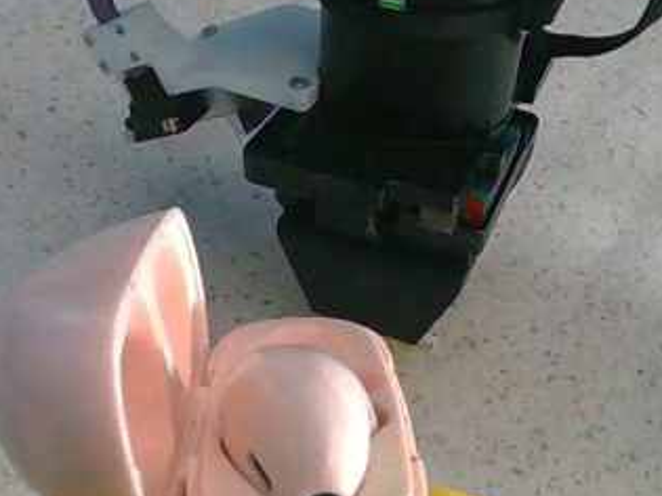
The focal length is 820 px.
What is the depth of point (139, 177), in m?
0.339
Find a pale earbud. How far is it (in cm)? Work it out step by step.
Position in the image: (295, 412)
Edge pixels: (221, 436), (374, 420)
Apparent span = sqrt((374 - 221)**2 + (436 - 420)**2) = 154 px
Real span ~ 1.3 cm
Distance from the camera = focal length * real span / apparent span = 820 * 1.3 / 154 = 6.9 cm
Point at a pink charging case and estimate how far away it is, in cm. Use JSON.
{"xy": [104, 373], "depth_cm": 6.1}
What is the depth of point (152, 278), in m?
0.080
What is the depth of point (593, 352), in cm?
31.2
